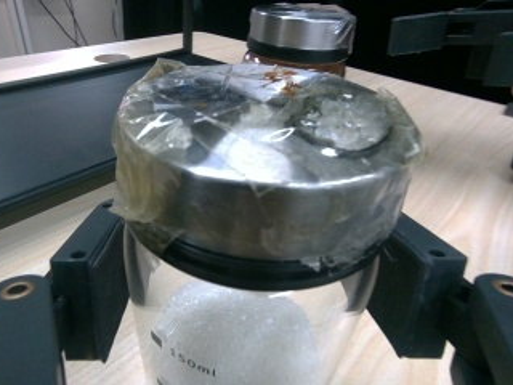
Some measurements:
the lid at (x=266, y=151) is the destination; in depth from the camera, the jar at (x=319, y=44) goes closer
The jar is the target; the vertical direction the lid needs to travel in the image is up.
